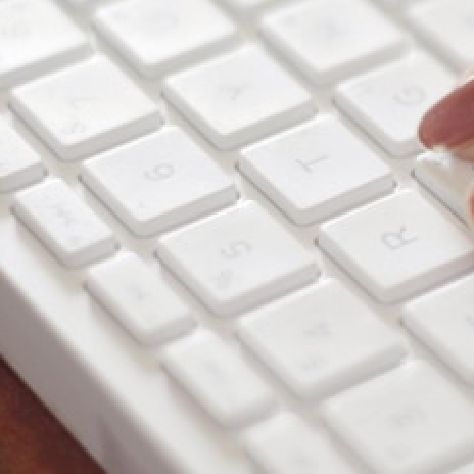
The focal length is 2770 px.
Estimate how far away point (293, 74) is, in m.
0.338
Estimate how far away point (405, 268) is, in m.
0.311
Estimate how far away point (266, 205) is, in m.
0.318
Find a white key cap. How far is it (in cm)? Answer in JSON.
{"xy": [321, 340], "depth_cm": 30.2}
